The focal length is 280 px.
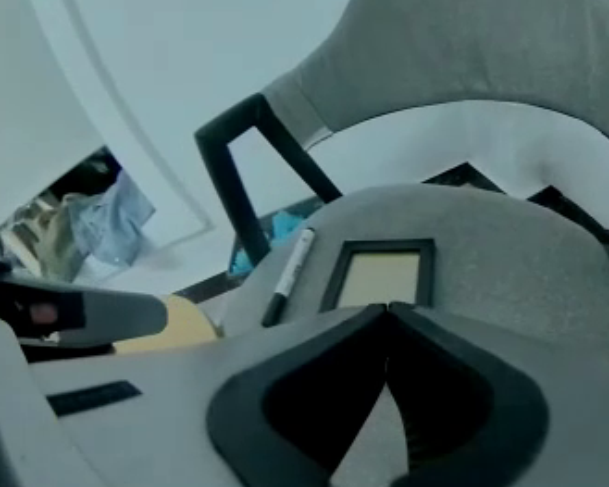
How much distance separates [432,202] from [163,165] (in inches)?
27.78

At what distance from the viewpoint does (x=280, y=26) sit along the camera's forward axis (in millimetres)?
525

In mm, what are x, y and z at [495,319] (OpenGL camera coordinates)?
(163, -78, -219)

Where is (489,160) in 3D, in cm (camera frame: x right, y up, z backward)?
(54.6, 22.9, -68.5)

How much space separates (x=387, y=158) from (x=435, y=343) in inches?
30.74

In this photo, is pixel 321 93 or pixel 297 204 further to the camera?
pixel 297 204

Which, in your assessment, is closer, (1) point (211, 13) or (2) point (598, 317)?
(2) point (598, 317)

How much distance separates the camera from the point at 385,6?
287 mm

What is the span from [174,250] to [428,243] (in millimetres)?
859

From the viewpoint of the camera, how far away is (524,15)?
0.18 m

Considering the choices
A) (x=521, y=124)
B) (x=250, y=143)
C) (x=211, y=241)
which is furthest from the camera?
(x=211, y=241)

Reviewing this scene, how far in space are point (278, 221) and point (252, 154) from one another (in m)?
0.18

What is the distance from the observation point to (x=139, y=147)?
71.1 cm

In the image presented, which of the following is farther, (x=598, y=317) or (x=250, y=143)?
(x=250, y=143)

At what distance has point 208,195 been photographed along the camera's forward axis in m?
0.83

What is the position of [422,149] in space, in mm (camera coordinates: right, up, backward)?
(355, 280, -766)

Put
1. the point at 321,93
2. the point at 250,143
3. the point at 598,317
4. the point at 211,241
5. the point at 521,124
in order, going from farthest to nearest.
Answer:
the point at 211,241 → the point at 250,143 → the point at 521,124 → the point at 321,93 → the point at 598,317

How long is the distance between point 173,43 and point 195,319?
1.903 ft

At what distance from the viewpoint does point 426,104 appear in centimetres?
35.9

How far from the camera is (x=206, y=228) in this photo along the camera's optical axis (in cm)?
90.4

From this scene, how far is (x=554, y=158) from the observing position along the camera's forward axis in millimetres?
521

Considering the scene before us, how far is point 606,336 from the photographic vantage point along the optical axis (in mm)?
154

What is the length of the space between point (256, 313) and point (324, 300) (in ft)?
0.30
